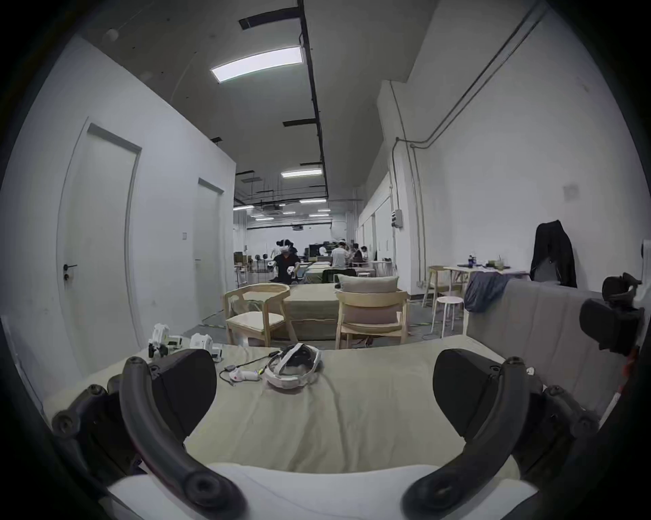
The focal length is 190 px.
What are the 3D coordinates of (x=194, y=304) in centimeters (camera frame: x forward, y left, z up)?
(237.7, 193.0, -64.2)

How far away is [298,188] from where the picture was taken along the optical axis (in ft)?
27.738

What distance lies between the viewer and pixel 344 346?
193.4 cm

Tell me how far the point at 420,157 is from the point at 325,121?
3.611 metres

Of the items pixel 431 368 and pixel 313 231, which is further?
pixel 313 231

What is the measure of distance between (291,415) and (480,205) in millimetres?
3102

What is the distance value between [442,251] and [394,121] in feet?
10.046

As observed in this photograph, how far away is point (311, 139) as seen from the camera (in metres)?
6.319

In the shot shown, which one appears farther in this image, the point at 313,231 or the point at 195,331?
the point at 313,231

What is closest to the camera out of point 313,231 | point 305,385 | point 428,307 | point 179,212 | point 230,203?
point 305,385

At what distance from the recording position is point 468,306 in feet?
2.662

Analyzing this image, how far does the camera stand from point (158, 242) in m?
1.731

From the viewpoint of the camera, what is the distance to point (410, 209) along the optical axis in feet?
11.476

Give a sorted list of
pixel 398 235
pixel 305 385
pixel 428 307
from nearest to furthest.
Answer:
pixel 305 385 < pixel 428 307 < pixel 398 235

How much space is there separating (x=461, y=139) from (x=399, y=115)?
6.243ft

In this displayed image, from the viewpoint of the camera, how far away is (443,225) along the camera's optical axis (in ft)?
10.664

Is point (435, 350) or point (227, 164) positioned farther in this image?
point (227, 164)

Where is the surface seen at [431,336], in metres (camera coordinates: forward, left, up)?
(1.879, -1.199, -0.858)

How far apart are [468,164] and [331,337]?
3.166 m

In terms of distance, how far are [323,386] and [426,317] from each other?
7.824 feet

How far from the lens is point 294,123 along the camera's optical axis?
17.118ft

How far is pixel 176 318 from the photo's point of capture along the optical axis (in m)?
1.961

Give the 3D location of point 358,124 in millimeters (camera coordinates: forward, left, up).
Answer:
(5433, -1115, 4612)
